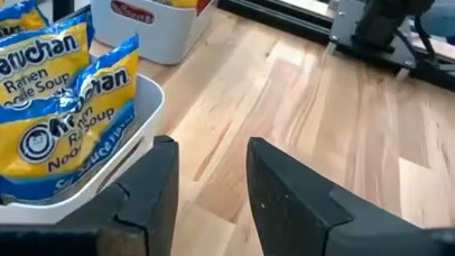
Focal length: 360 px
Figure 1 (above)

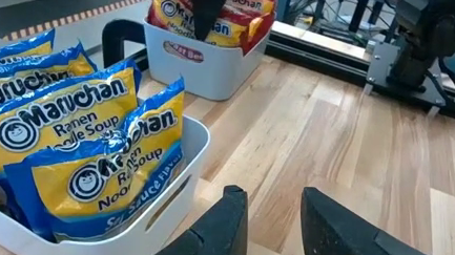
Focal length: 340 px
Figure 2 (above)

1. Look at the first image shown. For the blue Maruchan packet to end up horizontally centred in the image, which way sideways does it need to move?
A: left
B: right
B
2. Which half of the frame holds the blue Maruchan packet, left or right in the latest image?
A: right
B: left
B
